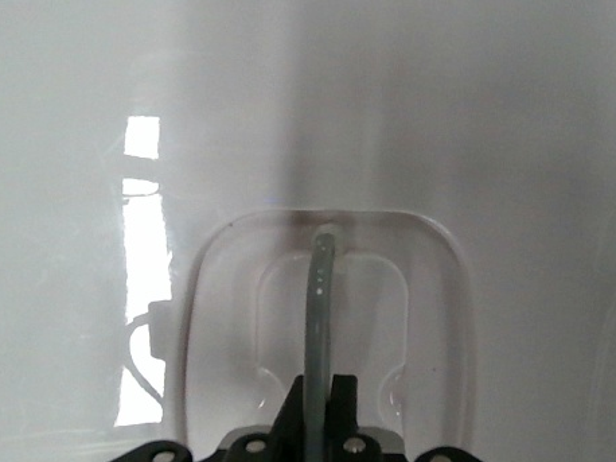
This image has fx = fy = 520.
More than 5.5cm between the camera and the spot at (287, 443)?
Yep.
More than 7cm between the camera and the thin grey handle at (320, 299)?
Yep.
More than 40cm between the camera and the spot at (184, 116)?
Nope.
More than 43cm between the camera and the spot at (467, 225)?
Nope.
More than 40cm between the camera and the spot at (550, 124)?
Nope.
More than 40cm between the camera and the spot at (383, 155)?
Nope.
